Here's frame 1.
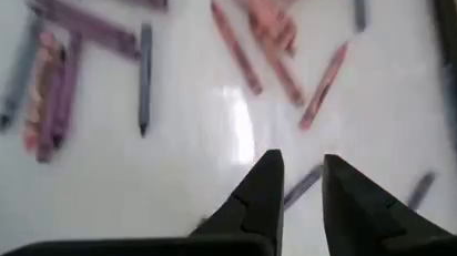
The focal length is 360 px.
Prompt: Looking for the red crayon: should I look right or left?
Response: right

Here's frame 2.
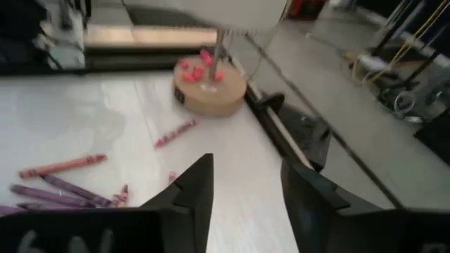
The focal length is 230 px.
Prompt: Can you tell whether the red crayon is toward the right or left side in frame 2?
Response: left

